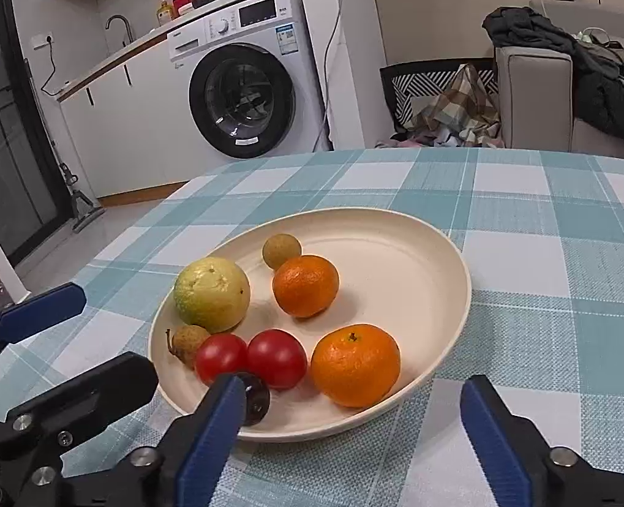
Prompt: Report the depth value at the spot at pixel 308,386.
[A] 28.0cm
[B] 65.2cm
[C] 42.7cm
[D] 18.4cm
Response: D

Prompt: If you measured from the camera, how much farther would the spot at pixel 185,40 be than the spot at pixel 230,340?
[A] 215.7cm
[B] 107.2cm
Response: B

Prompt: Find the depth of the spot at pixel 274,463.
[A] 7.8cm
[B] 30.6cm
[C] 15.4cm
[D] 60.7cm
Response: C

Prompt: Find the distance between the spot at pixel 547,31 and the camera.
[A] 76.1cm
[B] 127.8cm
[C] 45.4cm
Response: A

Prompt: What is the distance between the spot at pixel 230,340 and the spot at pixel 308,386, measured point to point?
[A] 1.9cm
[B] 3.0cm
[C] 4.8cm
Response: C

Prompt: Estimate the camera's range to the spot at pixel 165,36.
[A] 134.5cm
[B] 74.6cm
Response: A

Prompt: How far apart are the spot at pixel 547,31 and the spot at pixel 185,40 in real space, point to point?
[A] 126.7cm
[B] 84.7cm
[C] 56.6cm
Response: A

Prompt: What's the distance to the spot at pixel 543,256 from the camera position?
[A] 44.1cm
[B] 22.8cm
[C] 85.3cm
[D] 165.0cm
Response: B

